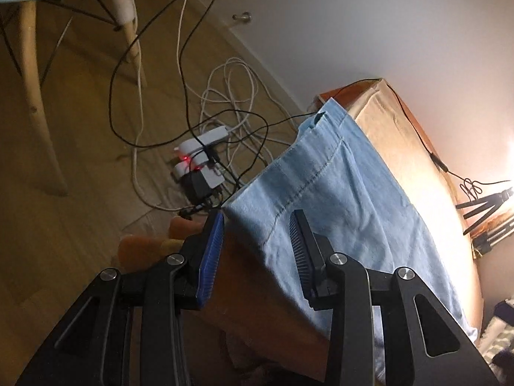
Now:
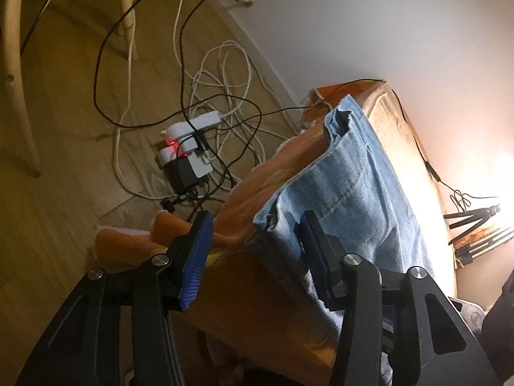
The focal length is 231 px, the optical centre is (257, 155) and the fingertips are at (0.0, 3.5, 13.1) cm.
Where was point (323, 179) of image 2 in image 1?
[289, 169]
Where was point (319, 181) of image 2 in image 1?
[285, 171]
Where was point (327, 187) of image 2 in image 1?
[293, 176]
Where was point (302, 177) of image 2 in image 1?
[270, 169]
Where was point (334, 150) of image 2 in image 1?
[296, 144]
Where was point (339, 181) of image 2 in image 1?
[303, 170]
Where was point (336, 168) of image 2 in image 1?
[299, 159]
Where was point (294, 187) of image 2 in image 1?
[265, 179]
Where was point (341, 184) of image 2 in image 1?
[306, 172]
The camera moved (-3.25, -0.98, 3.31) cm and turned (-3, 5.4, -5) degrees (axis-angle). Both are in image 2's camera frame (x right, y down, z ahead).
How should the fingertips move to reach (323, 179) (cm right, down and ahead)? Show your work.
Match in image 1: (289, 169)
Lens distortion: small
With the camera's turn undone = (289, 169) rotated by (3, -5.4, 5) degrees = (266, 159)
Parallax in x = 266 − 323 = -57 px
Pixels from centre = 266 − 257 = 9 px
Depth = (focal length × move right − pixels from centre × move ahead) ÷ parallax = (231 × (-3.25) − 9 × 3.31) ÷ (-57) = (-750.75 − 29.79) ÷ (-57) = -780.54 ÷ (-57) = 13.7 cm
Right of the camera ≈ 4.1 cm
Down from the camera ≈ 1.4 cm
From the fingertips = (right, down, depth) − fingertips = (4.1, 1.4, 13.7) − (0.0, 3.5, 13.1) = (4.1, -2.1, 0.6) cm
Would the fingertips close on that exact spot? no
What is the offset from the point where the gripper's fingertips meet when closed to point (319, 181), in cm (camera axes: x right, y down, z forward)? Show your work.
Match in image 1: (285, 171)
Lens distortion: small
With the camera's turn undone = (285, 171) rotated by (3, -5.4, 5) degrees = (262, 160)
Parallax in x = 262 − 319 = -57 px
Pixels from centre = 262 − 257 = 5 px
Depth = (focal length × move right − pixels from centre × move ahead) ÷ parallax = (231 × (-3.25) − 5 × 3.31) ÷ (-57) = (-750.75 − 16.55) ÷ (-57) = -767.3 ÷ (-57) = 13.5 cm
Right of the camera = (x − centre x) × depth ÷ focal length = (319 − 257) × 13.5 ÷ 231 = 3.6 cm
Down from the camera = (y − centre y) × depth ÷ focal length = (181 − 155) × 13.5 ÷ 231 = 1.5 cm
From the fingertips = (right, down, depth) − fingertips = (3.6, 1.5, 13.5) − (0.0, 3.5, 13.1) = (3.6, -2.0, 0.4) cm
Would the fingertips close on that exact spot? maybe
